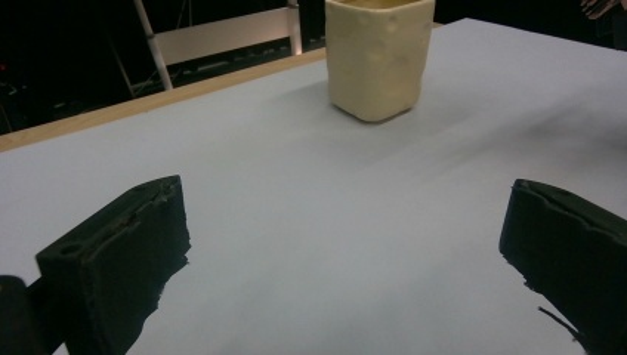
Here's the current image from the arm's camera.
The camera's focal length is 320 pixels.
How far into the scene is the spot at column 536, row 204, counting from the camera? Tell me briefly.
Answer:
Roughly 3.0 inches.
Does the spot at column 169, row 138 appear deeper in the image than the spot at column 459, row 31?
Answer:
no
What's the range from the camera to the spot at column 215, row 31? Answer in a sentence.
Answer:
The depth is 63.9 inches.
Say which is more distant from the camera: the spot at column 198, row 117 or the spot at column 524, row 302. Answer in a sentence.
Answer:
The spot at column 198, row 117 is further away.
